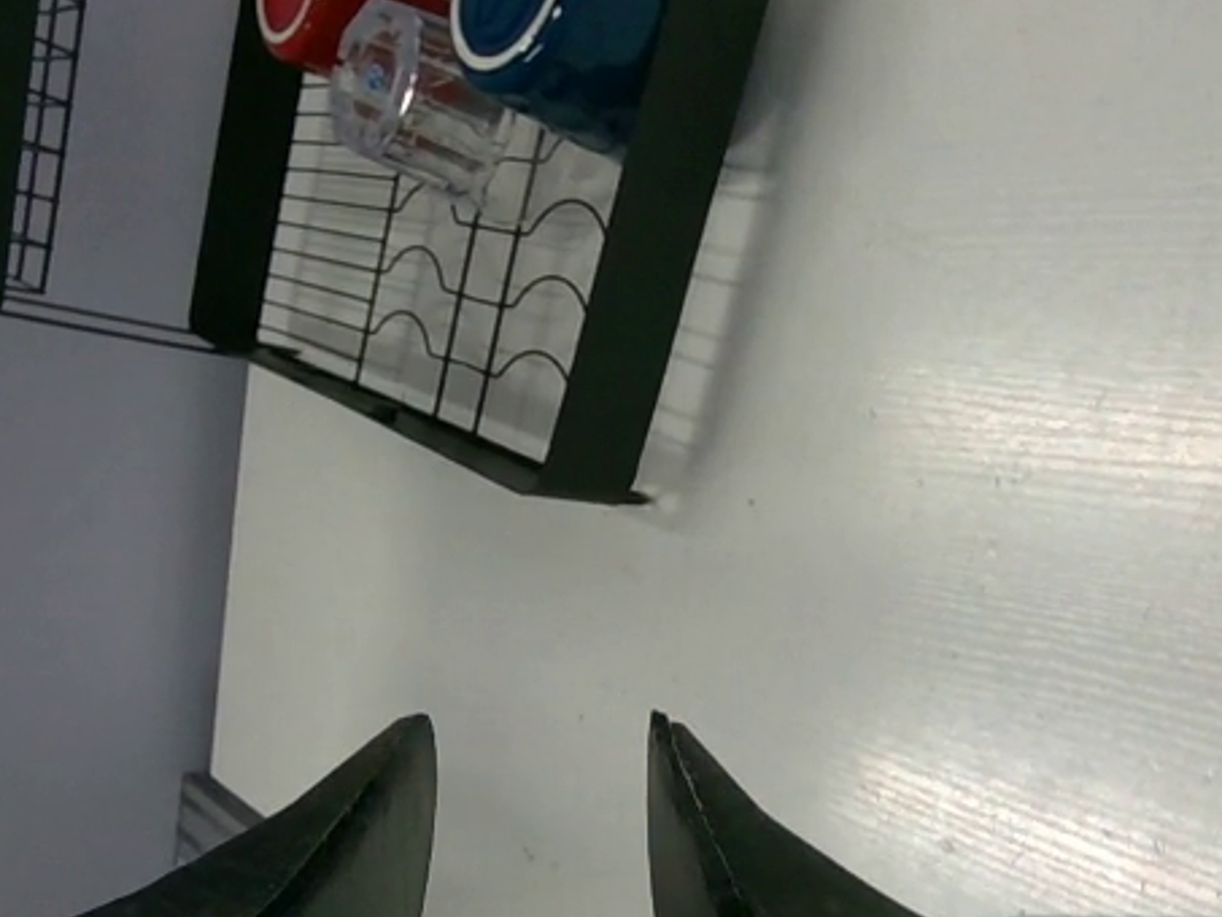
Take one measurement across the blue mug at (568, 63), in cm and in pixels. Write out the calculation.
Real size ~ 7.1 cm
Edges: (462, 63), (648, 63)
Apparent size = 648 - 462 = 186 px
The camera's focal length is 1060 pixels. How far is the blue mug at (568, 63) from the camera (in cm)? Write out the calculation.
Distance from the camera = focal length * real size / apparent size = 1060 * 7.1 / 186 = 40.5 cm
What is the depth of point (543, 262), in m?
0.51
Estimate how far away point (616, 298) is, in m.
0.42
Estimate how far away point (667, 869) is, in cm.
11.5
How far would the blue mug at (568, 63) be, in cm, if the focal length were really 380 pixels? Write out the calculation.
Distance from the camera = focal length * real size / apparent size = 380 * 7.1 / 186 = 14.5 cm
